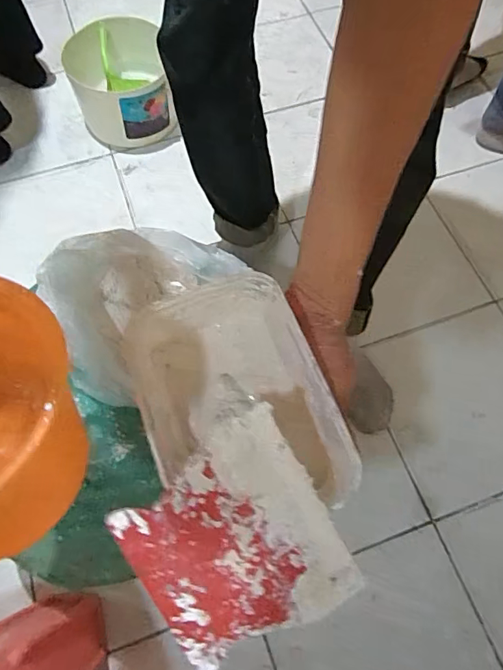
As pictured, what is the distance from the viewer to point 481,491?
752 mm

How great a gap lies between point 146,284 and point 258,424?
0.325 metres

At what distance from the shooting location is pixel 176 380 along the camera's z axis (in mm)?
350

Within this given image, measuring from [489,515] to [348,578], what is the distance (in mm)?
571

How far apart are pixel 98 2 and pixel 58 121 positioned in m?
0.515

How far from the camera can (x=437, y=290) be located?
2.960 ft

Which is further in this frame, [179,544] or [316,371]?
[316,371]

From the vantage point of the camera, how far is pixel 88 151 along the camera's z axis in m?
1.016

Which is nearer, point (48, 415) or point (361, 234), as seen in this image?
point (48, 415)

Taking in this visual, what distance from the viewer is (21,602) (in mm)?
696

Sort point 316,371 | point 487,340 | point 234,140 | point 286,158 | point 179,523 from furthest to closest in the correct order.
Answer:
point 286,158 > point 487,340 > point 234,140 > point 316,371 > point 179,523

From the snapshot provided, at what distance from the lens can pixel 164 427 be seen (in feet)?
1.045

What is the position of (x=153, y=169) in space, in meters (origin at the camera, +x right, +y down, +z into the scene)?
(-0.213, -0.358, 0.988)

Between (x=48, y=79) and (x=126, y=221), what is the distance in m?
0.432

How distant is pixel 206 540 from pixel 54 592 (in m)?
0.543

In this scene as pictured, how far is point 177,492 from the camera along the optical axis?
0.866 feet

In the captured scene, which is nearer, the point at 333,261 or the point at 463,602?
the point at 333,261

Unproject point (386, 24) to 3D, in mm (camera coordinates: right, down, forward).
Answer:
(80, -185, 273)

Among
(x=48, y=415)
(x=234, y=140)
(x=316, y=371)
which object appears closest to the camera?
(x=48, y=415)

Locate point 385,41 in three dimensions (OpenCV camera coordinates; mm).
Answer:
(80, -177, 278)

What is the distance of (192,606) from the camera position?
0.266 m

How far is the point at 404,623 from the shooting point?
0.689m

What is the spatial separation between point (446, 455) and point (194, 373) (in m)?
0.579
